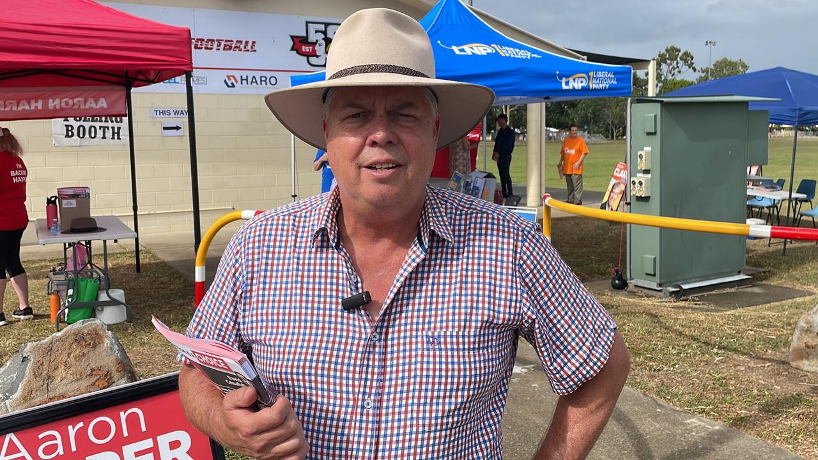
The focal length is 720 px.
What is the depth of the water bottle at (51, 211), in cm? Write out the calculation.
Opposite edges: (50, 196), (51, 225)
True span ≈ 30.8 cm
Span in the image = √((51 − 50)² + (225 − 196)²) = 29 px
Distance from the camera = focal length × true span / span in the image = 720 × 30.8 / 29 = 764.7 cm
